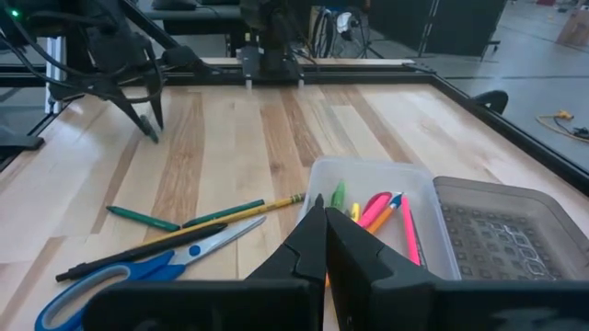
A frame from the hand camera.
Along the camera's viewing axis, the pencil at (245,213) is 32.0 cm out.
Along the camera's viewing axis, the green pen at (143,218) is 30.4 cm out.
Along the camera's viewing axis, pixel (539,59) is 401.0 cm out.
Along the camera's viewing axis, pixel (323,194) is 35.1 cm out.
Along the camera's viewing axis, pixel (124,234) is 29.1 cm out.
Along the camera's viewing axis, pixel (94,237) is 28.7 cm out.
